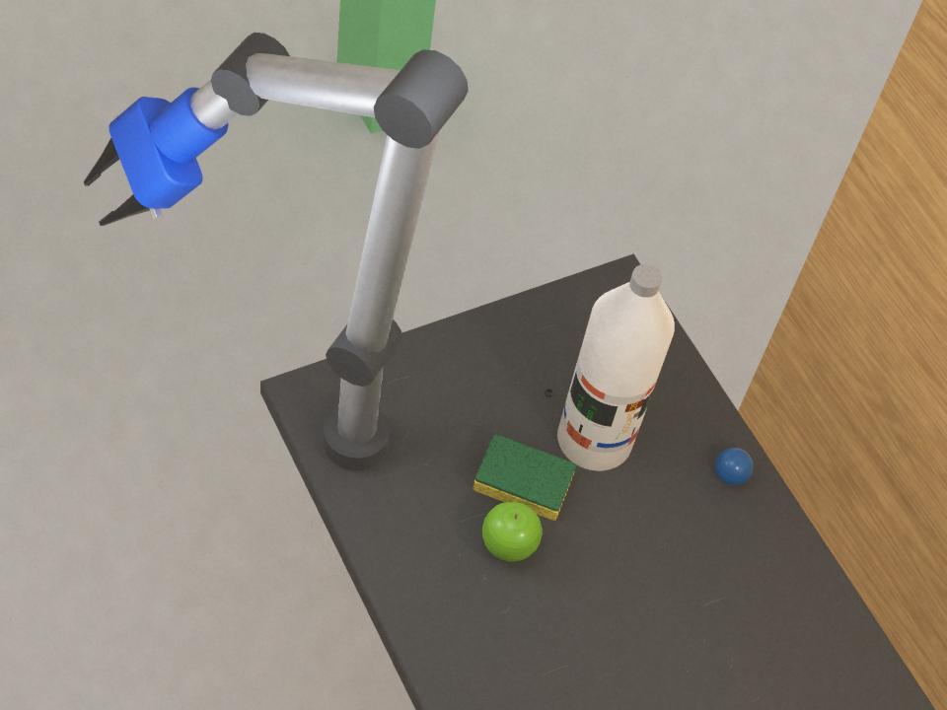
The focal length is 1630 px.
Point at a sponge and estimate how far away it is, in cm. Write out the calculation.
Location: (524, 476)
Edges: (482, 461), (566, 492)
Size in the image = sqrt((566 - 482)**2 + (492 - 461)**2) = 90 px
Real size ~ 10.0 cm
Distance from the camera = focal length * real size / size in the image = 1630 * 10.0 / 90 = 181.1 cm
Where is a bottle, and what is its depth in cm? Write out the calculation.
Location: (616, 372)
Edges: (579, 355), (657, 378)
Size in the image = sqrt((657 - 579)**2 + (378 - 355)**2) = 81 px
Real size ~ 8.5 cm
Distance from the camera = focal length * real size / size in the image = 1630 * 8.5 / 81 = 171.0 cm
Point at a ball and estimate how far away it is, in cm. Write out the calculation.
Location: (734, 466)
Edges: (721, 453), (747, 479)
Size in the image = sqrt((747 - 721)**2 + (479 - 453)**2) = 37 px
Real size ~ 4.1 cm
Distance from the camera = focal length * real size / size in the image = 1630 * 4.1 / 37 = 180.6 cm
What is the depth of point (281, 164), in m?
3.121
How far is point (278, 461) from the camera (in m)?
2.753
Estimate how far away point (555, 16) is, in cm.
342.7
